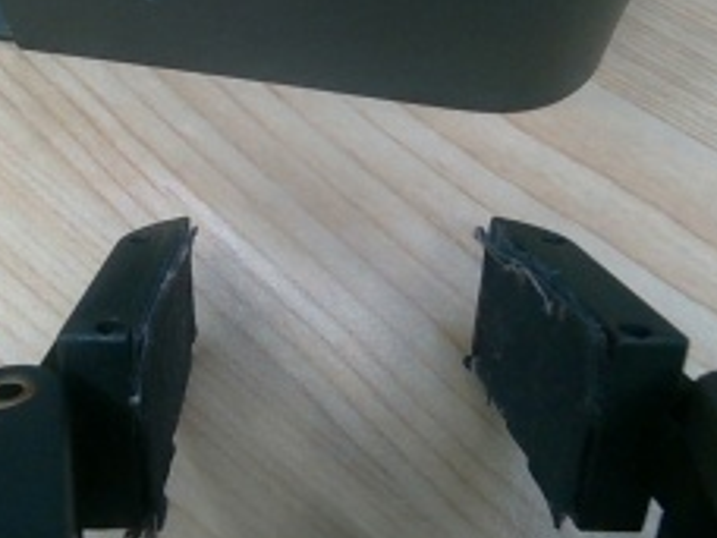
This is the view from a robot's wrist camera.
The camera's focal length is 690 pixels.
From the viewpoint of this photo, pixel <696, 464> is 7 cm away.
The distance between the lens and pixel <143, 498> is 7 cm.
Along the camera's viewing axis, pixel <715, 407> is 7 cm out.
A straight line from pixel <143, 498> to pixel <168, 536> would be 3 cm long.
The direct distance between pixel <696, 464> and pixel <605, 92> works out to 9 cm.
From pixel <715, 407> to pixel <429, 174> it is 7 cm.
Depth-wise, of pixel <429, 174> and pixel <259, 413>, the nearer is pixel <259, 413>.
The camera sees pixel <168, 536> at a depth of 10 cm.
